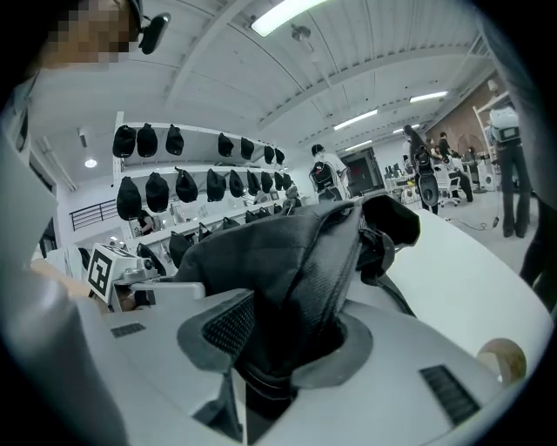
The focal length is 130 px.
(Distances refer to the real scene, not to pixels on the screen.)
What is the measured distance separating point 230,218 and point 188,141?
88.0cm

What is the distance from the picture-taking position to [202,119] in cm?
178.1

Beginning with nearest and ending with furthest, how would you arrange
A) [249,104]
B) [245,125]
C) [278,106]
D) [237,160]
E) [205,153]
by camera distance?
1. [205,153]
2. [237,160]
3. [249,104]
4. [278,106]
5. [245,125]

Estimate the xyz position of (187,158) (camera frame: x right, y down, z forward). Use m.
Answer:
(-1.054, -0.766, 1.267)

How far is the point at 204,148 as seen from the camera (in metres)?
1.247

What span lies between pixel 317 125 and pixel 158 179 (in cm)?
402.6

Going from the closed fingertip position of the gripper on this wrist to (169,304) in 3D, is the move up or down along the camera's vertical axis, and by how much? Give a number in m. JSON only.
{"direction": "down", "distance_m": 0.044}

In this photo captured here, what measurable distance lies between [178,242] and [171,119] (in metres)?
2.265

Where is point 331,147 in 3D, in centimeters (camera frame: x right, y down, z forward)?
(211.9, -301.8, 459.0)

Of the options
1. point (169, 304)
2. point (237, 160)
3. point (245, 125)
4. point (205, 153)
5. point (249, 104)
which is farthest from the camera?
point (245, 125)

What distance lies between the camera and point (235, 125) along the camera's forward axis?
7.503ft

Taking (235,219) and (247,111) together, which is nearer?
(235,219)

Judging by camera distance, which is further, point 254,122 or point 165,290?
point 254,122

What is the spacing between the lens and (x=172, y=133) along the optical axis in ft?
2.265

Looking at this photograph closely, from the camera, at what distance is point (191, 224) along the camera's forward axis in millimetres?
820

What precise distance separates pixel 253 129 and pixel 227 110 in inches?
35.57

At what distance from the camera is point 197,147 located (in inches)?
45.93

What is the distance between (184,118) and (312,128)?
324.6 centimetres

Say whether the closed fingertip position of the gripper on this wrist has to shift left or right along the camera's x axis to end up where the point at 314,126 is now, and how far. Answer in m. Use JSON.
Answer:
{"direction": "right", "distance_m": 1.068}

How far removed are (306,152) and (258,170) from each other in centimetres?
351.7

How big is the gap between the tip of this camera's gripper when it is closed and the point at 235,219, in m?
1.153

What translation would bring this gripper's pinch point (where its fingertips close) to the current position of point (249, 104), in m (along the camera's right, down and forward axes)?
(-0.506, -2.195, 1.763)

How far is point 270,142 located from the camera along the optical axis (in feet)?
11.368

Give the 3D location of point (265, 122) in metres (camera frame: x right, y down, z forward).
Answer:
(-0.256, -2.184, 2.422)

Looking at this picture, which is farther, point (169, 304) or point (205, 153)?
point (205, 153)

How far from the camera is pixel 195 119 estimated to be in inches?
67.18

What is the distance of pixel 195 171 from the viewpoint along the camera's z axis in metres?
0.887
